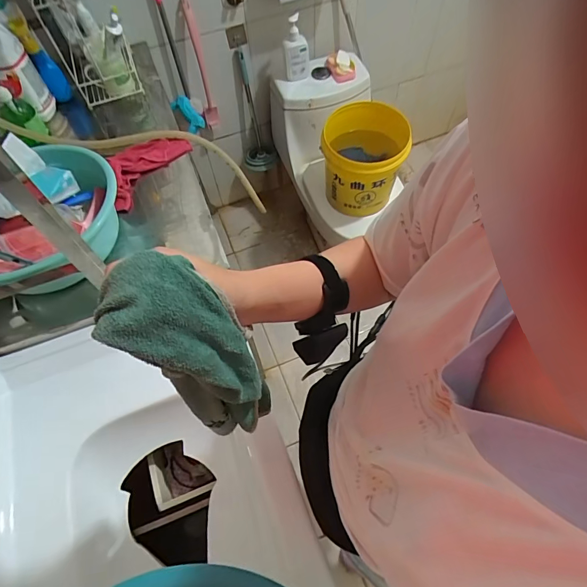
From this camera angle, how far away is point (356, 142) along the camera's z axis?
1.28 metres

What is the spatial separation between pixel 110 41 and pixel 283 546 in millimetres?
1221

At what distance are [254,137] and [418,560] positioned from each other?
177.6 centimetres

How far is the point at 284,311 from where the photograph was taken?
373 millimetres

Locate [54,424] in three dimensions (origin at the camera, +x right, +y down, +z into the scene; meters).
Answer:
(-0.460, 0.252, 0.736)

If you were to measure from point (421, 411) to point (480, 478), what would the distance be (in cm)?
10.4

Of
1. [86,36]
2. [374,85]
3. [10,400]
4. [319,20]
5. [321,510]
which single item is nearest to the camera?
[321,510]

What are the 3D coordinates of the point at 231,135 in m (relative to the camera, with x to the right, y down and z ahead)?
(-0.268, -0.685, 1.678)

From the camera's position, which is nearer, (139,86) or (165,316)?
(165,316)

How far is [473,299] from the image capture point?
0.26m

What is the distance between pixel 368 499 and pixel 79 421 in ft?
2.05

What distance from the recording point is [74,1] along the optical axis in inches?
35.52

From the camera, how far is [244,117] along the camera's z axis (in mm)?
1617

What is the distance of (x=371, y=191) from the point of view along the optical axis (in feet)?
4.01

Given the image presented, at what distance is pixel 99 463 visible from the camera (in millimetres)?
727

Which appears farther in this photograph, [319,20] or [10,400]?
[319,20]

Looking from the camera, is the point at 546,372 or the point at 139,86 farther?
the point at 139,86

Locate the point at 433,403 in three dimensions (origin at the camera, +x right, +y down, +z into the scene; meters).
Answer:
(0.112, 0.088, 0.310)

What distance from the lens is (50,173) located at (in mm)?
814

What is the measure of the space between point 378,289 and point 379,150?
0.98 m

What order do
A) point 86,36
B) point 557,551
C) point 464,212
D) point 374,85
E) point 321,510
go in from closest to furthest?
point 557,551 < point 464,212 < point 321,510 < point 86,36 < point 374,85

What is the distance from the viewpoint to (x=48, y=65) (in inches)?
40.55

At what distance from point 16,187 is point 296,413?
1156 millimetres
